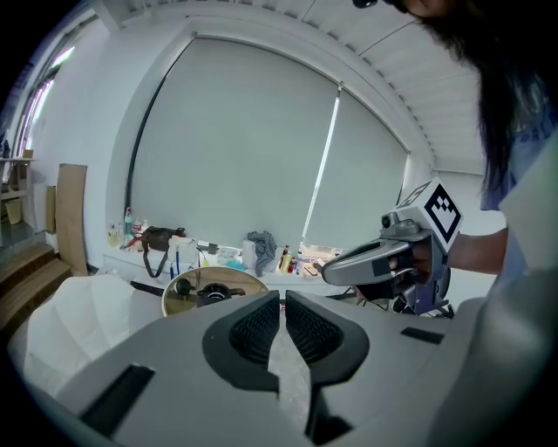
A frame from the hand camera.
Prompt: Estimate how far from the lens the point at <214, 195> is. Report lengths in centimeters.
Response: 98.6 centimeters

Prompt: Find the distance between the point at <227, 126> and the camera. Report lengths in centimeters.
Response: 88.1 centimeters

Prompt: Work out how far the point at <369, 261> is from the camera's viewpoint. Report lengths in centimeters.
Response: 12.8 centimeters

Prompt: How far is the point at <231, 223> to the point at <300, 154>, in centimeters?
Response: 86.5 centimeters

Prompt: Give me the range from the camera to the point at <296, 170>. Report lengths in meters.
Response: 1.134 meters

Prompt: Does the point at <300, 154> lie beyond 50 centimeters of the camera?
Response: Yes

